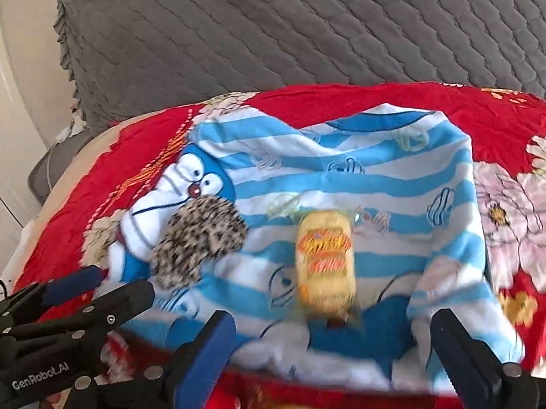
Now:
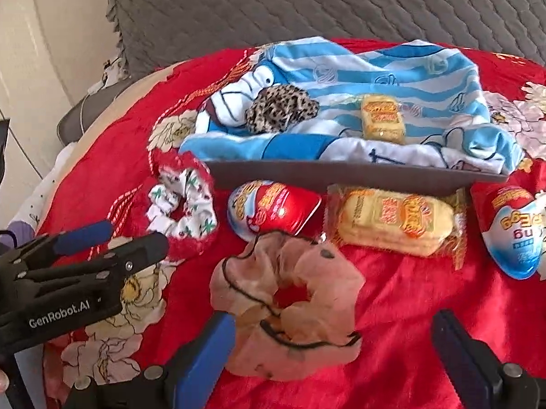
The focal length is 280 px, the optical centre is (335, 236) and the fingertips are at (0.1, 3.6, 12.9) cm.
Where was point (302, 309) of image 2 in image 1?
out of view
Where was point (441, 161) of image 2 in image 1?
[390, 388]
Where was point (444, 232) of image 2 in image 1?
out of view
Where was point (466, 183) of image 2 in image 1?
[426, 399]
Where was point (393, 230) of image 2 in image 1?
out of view
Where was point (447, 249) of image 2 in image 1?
out of view
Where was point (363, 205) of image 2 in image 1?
out of view
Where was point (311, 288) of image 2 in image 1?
out of view
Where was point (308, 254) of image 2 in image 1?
out of view
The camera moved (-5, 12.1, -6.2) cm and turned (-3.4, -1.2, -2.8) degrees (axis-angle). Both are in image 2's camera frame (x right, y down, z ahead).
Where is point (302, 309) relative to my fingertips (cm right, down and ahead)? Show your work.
Match in image 1: out of view, so can't triangulate
Depth ≈ 13.7 cm
Right of the camera ≈ -1.7 cm
Down from the camera ≈ 3.7 cm
Offset = (right, down, depth) - fingertips = (-1.7, 3.7, 13.7) - (0.1, 3.6, 12.9) = (-1.8, 0.1, 0.8) cm
Would closing now pinch that exact spot? maybe
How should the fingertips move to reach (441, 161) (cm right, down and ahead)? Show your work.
Match in image 1: (390, 388)
Lens distortion: too large to triangulate
Depth ≈ 18.5 cm
Right of the camera ≈ 7.6 cm
Down from the camera ≈ -5.4 cm
Offset = (right, down, depth) - fingertips = (7.6, -5.4, 18.5) - (0.1, 3.6, 12.9) = (7.5, -9.0, 5.6) cm
Would closing now pinch that exact spot? no
